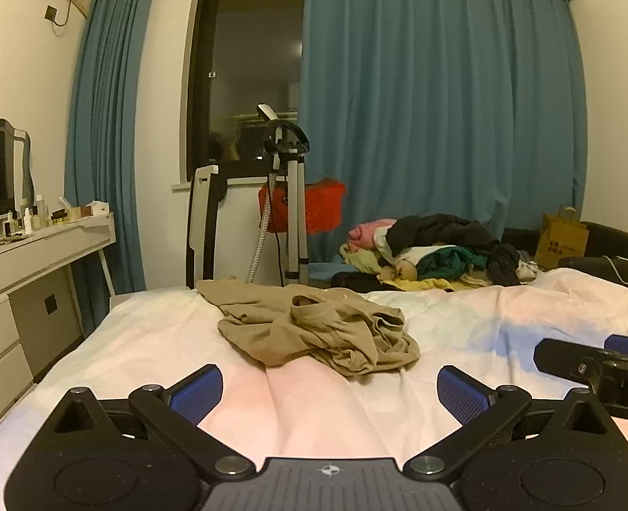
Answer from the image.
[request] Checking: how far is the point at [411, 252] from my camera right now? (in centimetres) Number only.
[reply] 127.4
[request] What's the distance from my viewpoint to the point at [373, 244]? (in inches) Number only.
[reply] 55.9
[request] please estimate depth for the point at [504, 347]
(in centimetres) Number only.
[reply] 45.9
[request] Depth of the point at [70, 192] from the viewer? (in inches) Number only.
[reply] 59.9
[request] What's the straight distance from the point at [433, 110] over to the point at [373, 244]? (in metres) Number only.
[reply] 0.799
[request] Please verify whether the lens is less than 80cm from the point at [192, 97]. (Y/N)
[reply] N
